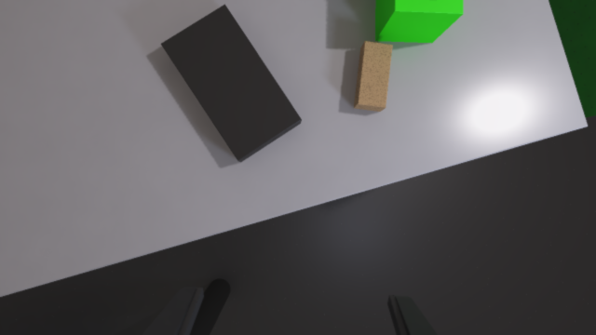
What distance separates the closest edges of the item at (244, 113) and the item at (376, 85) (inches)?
2.8
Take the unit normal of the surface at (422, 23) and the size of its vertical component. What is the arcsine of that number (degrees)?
0
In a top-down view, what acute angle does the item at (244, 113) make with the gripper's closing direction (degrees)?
54
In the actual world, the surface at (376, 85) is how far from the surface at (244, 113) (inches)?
6.6
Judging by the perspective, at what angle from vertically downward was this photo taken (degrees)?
3
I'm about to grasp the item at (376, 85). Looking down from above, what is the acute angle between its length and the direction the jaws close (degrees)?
85
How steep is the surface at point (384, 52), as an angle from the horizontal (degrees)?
0
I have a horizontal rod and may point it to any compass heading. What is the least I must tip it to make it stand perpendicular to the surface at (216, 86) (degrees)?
90
